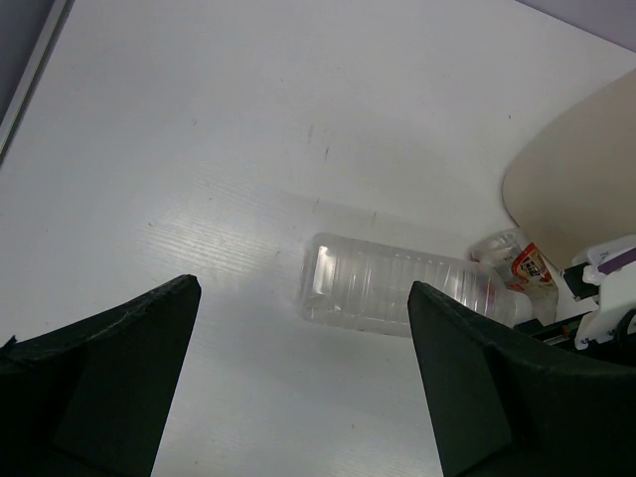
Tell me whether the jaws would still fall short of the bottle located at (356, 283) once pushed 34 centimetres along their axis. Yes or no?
no

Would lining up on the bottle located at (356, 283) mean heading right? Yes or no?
yes

